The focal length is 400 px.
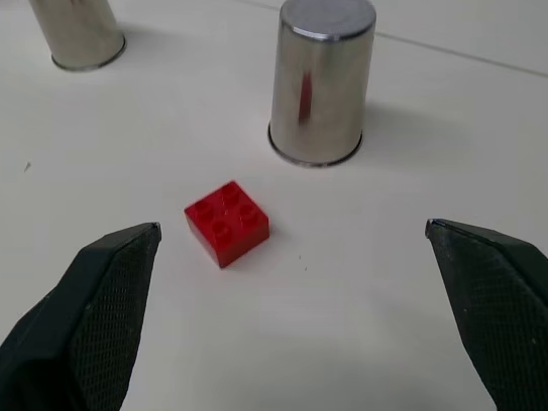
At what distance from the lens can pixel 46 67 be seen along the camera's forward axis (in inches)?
11.45

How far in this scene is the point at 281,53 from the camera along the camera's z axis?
20.4 centimetres

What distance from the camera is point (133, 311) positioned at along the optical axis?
0.080 metres

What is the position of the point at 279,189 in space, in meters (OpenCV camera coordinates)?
(0.003, -0.009, 0.224)

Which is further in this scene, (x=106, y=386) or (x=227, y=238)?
(x=227, y=238)

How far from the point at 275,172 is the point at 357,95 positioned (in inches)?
2.45

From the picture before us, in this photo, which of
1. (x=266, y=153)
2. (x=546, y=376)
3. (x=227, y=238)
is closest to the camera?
(x=546, y=376)

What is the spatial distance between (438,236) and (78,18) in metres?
0.273

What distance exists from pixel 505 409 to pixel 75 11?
0.305 m

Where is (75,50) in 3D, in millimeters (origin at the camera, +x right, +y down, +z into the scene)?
(-143, -111, 275)

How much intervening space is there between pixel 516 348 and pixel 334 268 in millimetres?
120

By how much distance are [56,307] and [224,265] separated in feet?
0.432

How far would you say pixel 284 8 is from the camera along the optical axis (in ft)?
0.640

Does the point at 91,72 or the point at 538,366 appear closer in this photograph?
the point at 538,366

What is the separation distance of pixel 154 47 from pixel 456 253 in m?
0.283

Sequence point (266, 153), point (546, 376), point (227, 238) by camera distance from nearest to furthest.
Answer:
point (546, 376), point (227, 238), point (266, 153)

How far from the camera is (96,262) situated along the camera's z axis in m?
0.071

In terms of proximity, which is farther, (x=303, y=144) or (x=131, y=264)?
(x=303, y=144)

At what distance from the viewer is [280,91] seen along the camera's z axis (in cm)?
21.6

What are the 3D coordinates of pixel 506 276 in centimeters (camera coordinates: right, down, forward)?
(4.2, 1.3, 7.4)

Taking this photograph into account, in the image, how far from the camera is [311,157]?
0.230 meters

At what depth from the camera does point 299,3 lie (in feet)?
0.647

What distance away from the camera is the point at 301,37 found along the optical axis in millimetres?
187
